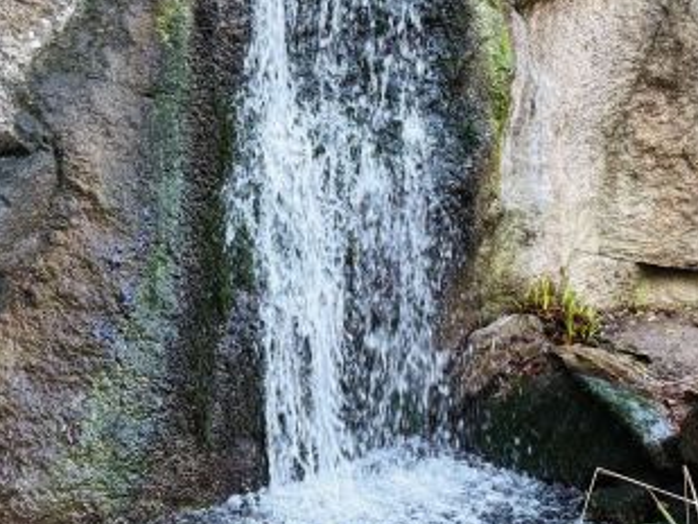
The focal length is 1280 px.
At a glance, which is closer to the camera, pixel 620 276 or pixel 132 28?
pixel 132 28

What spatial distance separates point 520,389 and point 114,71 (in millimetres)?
1976

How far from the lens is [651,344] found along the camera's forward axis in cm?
549

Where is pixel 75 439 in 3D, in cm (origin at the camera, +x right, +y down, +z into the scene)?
(-91, 59, 419)

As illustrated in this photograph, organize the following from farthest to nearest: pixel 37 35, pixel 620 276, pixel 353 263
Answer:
pixel 620 276 → pixel 353 263 → pixel 37 35

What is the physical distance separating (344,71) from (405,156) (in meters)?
0.40

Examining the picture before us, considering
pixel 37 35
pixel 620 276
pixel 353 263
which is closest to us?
pixel 37 35

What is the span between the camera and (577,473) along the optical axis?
475 cm

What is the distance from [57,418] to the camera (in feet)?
13.7

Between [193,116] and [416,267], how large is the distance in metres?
1.12

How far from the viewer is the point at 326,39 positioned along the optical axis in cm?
489

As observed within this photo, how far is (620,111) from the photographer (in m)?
5.83

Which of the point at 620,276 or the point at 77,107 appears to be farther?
the point at 620,276

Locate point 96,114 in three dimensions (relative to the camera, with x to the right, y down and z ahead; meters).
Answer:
(-0.85, -0.50, 4.27)

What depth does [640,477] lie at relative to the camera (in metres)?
4.52

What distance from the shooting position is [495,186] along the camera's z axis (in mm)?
5144

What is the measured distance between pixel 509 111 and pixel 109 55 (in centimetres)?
165

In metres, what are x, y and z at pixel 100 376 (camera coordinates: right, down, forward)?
(-0.84, 0.39, 4.26)

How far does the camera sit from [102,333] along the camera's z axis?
4.27 metres

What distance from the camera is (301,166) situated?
15.9 ft

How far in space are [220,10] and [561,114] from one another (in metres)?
1.73

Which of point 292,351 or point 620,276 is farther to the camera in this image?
point 620,276

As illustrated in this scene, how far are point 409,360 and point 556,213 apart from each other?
1.07 meters
